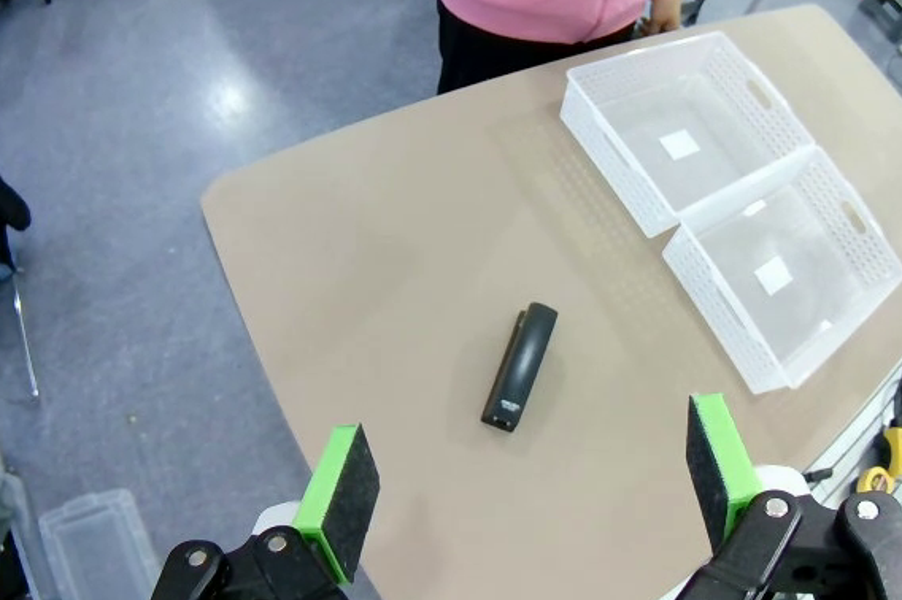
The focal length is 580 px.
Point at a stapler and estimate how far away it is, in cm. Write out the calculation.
Pixel: (518, 365)
Endpoints: (497, 428), (542, 303)
Size in the image = sqrt((542 - 497)**2 + (428 - 303)**2) = 133 px
True size ~ 12.1 cm
Distance = focal length * true size / size in the image = 580 * 12.1 / 133 = 52.8 cm
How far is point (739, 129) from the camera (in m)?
0.753
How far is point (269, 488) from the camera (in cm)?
125.0
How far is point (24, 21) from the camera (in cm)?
173.0
